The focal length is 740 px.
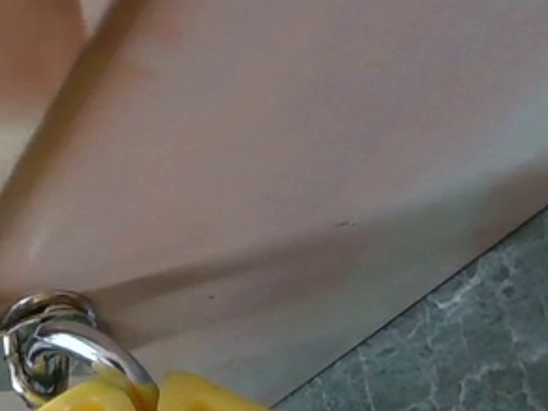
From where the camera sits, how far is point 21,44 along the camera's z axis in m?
0.061

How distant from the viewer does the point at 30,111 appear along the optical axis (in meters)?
0.067

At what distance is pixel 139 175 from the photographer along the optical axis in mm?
80

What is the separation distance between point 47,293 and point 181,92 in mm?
38

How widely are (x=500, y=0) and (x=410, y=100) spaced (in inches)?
0.55

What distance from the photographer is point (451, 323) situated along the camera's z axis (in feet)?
0.384

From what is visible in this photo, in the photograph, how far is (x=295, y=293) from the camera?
11.0 cm

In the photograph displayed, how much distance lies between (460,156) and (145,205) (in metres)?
0.039

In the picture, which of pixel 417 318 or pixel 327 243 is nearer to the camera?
pixel 327 243

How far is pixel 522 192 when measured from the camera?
10.3 cm

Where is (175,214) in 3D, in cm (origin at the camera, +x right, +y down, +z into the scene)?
(-1.2, 0.1, 8.8)

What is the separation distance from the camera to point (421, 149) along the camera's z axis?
90 mm

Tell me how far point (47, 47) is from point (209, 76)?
0.054ft

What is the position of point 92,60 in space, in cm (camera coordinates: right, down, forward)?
(-1.7, -1.3, 6.5)

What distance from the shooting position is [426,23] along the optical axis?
7.4cm

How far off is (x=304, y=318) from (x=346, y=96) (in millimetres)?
48

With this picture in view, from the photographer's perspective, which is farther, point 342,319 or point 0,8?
point 342,319

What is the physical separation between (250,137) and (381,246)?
0.109ft

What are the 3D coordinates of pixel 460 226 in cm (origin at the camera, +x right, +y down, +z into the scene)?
(2.5, 0.3, 10.6)

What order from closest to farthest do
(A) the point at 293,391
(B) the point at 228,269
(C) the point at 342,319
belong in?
1. (B) the point at 228,269
2. (C) the point at 342,319
3. (A) the point at 293,391

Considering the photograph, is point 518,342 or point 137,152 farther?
point 518,342

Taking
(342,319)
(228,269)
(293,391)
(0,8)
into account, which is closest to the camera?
(0,8)

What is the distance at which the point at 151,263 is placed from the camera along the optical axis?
95mm
